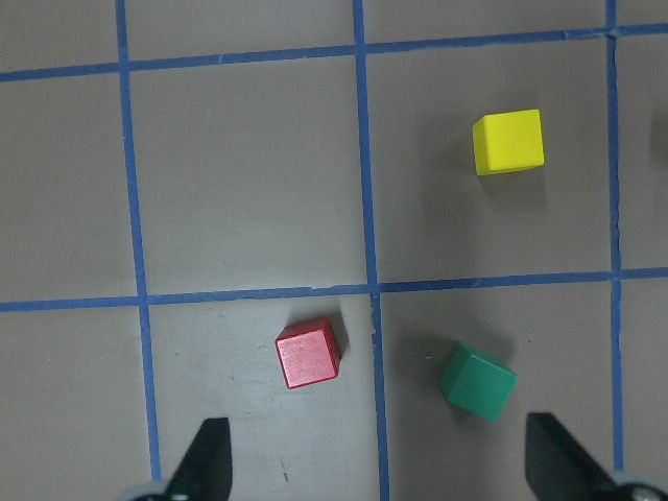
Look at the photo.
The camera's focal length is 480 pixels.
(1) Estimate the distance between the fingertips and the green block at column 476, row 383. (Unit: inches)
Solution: about 12.1 inches
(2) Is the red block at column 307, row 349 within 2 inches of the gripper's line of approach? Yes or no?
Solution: no
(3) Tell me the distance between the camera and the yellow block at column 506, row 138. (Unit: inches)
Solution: about 16.8 inches
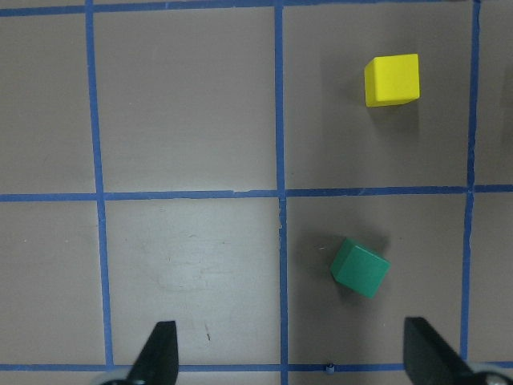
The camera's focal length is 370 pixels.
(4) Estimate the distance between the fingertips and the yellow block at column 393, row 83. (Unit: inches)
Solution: about 13.4 inches
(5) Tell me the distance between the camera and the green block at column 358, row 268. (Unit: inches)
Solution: about 17.1 inches
